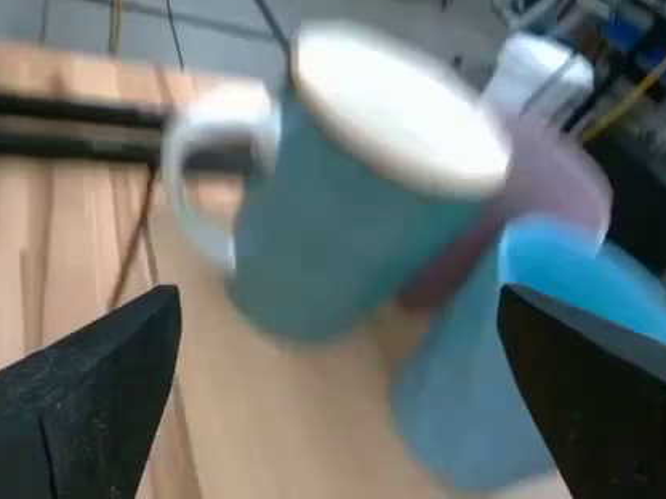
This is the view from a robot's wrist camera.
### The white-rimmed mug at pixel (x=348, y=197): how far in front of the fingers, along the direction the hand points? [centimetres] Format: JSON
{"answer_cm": 7.3}

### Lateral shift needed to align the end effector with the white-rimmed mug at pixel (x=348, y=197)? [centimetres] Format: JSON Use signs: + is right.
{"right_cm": 0.7}

